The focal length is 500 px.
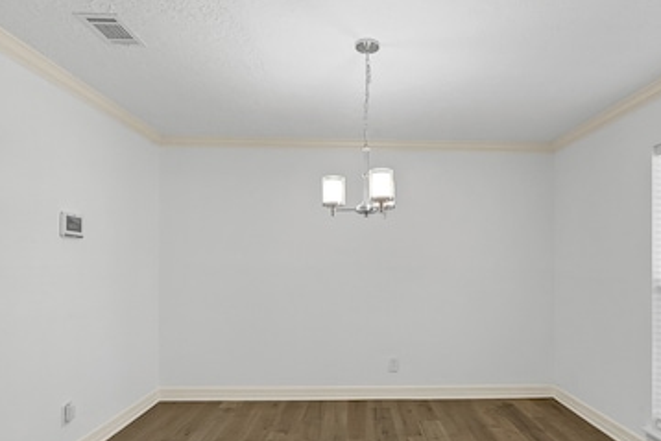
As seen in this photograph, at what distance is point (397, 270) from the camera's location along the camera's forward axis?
4703 millimetres

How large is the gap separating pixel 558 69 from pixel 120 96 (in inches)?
117

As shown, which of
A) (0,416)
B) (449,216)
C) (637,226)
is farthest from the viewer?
(449,216)

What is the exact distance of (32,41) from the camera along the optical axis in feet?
9.67

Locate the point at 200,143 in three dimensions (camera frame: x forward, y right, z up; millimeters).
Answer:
(4876, -1175, 692)

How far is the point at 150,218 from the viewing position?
4683 mm

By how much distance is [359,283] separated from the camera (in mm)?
4708

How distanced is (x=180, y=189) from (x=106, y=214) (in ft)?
3.35

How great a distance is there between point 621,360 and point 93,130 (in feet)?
13.6

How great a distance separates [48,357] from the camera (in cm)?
312

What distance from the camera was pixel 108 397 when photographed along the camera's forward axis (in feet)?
12.5

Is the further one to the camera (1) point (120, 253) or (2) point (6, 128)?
(1) point (120, 253)

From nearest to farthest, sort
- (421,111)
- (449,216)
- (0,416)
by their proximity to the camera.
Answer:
(0,416), (421,111), (449,216)

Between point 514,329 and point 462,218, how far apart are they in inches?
46.9

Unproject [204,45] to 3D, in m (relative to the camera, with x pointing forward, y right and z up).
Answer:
(2.86, -0.65, 0.92)

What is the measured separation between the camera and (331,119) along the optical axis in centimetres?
413

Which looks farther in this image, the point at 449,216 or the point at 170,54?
the point at 449,216

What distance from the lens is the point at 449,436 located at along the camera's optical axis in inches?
139

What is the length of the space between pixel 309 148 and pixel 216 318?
1.82 m

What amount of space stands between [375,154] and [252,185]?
1209 millimetres

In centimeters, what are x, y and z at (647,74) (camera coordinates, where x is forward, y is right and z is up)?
(298, 197, 90)

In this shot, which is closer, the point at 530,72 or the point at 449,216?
the point at 530,72

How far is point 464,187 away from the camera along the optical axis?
4.75 m
